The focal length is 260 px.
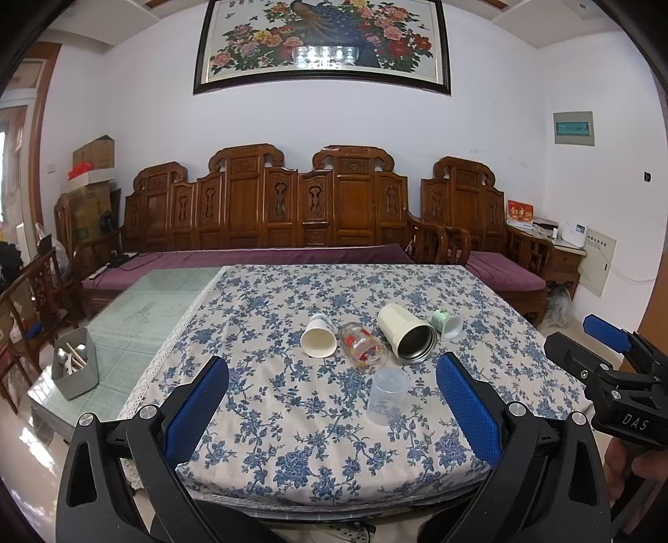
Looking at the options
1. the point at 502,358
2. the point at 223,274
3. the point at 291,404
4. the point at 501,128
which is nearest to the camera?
the point at 291,404

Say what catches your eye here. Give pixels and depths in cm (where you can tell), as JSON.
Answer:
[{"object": "clear plastic cup", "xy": [387, 396]}, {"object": "white paper cup", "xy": [318, 336], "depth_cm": 49.3}, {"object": "cream steel tumbler", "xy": [407, 338]}, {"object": "carved wooden sofa", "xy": [301, 209], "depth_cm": 155.1}, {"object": "blue-flowered tablecloth", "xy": [292, 418], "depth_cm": 36.3}, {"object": "printed glass", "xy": [362, 348]}]

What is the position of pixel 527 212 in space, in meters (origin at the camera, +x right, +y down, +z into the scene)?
(1.531, -0.565, 1.540)

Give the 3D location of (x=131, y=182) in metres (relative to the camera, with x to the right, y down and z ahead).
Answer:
(-1.596, -0.802, 1.447)

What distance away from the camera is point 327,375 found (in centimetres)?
45.7

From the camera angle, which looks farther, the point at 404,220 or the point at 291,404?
the point at 404,220

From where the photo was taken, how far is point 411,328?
44.9cm

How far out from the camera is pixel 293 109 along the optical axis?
1368 millimetres

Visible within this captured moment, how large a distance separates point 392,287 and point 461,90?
1671 mm

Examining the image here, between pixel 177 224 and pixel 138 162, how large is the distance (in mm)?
684

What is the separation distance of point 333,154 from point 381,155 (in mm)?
307

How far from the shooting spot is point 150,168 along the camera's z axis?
4.606 ft

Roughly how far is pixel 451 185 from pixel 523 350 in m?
1.383

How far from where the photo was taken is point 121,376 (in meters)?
0.382

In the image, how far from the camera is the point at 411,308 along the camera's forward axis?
69.1 centimetres

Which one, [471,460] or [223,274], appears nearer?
[471,460]

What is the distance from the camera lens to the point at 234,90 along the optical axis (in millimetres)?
1274

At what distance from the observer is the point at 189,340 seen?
52.2cm
